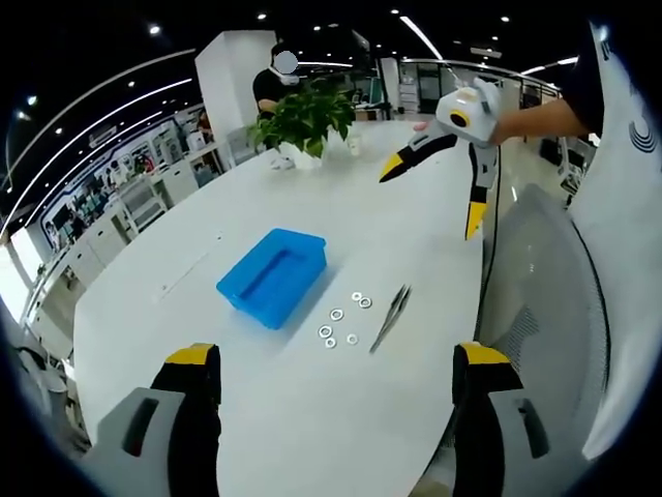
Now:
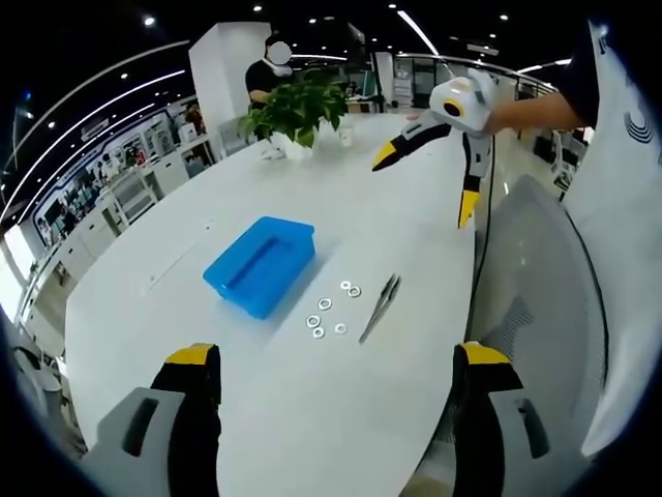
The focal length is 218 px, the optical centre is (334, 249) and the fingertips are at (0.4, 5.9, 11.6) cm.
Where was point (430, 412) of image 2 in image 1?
[436, 417]
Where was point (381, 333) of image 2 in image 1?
[392, 343]
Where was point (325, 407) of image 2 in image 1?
[336, 414]
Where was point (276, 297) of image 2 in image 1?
[289, 308]
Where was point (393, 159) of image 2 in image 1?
[400, 171]
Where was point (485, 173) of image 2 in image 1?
[492, 183]
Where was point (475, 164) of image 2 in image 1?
[481, 174]
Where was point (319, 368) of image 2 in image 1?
[330, 376]
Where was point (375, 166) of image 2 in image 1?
[383, 177]
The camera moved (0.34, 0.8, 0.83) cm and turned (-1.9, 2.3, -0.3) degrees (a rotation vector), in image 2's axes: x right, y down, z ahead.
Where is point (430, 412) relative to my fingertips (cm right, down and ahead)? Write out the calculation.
In image 1: (436, 417)
Lens distortion: too large to triangulate
Depth by eye ~ 17.4 cm
Right of the camera ~ 10.7 cm
Down from the camera ~ 18.1 cm
Offset = (right, down, depth) - fingertips = (10.7, 18.1, 17.4) - (0.4, 5.9, 11.6) = (10.3, 12.2, 5.8) cm
Between the fingers? no
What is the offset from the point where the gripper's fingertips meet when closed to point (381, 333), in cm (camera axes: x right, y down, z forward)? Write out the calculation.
In image 1: (392, 343)
Lens distortion: small
With the camera's turn undone = (392, 343) rotated by (1.9, -2.3, 0.3) degrees = (382, 334)
Disparity in x = 382 - 381 = 1 px, too small to triangulate
Depth by eye ~ 26.1 cm
Right of the camera ~ 6.1 cm
Down from the camera ~ 10.8 cm
Offset = (right, down, depth) - fingertips = (6.1, 10.8, 26.1) - (0.4, 5.9, 11.6) = (5.7, 4.9, 14.5) cm
Between the fingers? no
